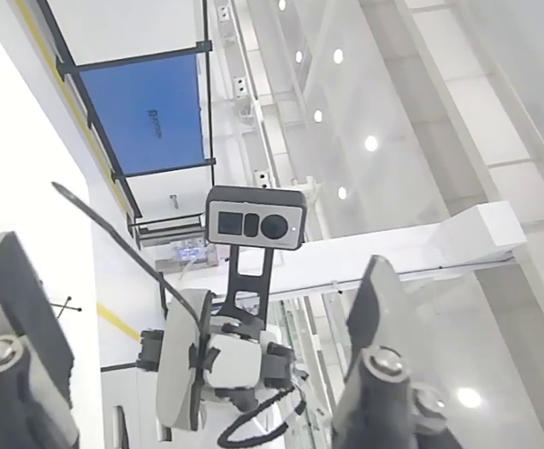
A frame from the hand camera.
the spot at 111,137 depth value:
2.48 meters
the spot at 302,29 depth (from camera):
5.30 meters
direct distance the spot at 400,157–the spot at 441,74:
0.91 meters
